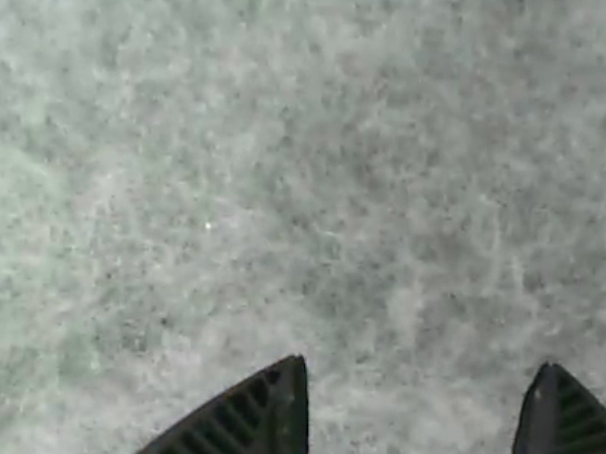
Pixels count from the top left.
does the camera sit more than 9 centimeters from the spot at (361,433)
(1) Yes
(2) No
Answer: (1) Yes
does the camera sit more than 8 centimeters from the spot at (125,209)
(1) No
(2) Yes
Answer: (2) Yes
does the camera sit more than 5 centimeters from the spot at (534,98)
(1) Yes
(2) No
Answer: (1) Yes
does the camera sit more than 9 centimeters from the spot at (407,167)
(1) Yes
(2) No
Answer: (1) Yes
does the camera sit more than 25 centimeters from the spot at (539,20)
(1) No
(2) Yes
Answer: (1) No
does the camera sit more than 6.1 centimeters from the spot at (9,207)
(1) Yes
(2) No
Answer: (1) Yes
